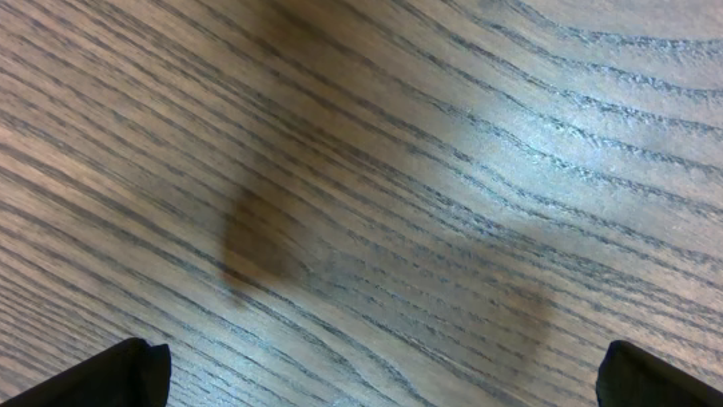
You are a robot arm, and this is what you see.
quick q: the spot at [163, 259] under 17 centimeters from the cam?
A: No B: Yes
B
Pick the nearer of the spot at [715, 44] and the spot at [70, 317].
A: the spot at [715, 44] B: the spot at [70, 317]
A
please estimate depth for the spot at [145, 19]
A: 23 centimeters B: 11 centimeters
B
Based on this photo, what's the distance between the spot at [163, 259] and the spot at [145, 19]?
A: 11 centimeters B: 6 centimeters
B
Looking at this photo, what's the depth of the spot at [380, 316]?
A: 8 centimeters B: 12 centimeters C: 18 centimeters
B
What is the distance between the camera and the spot at [39, 107]?
A: 17 centimeters B: 11 centimeters C: 26 centimeters
B
Estimate how far from the lens the spot at [340, 158] is.
A: 11 centimeters B: 23 centimeters
A
Using depth, how far is the spot at [340, 158] from the spot at [715, 44]?
A: 15 centimeters B: 24 centimeters C: 6 centimeters D: 9 centimeters
D
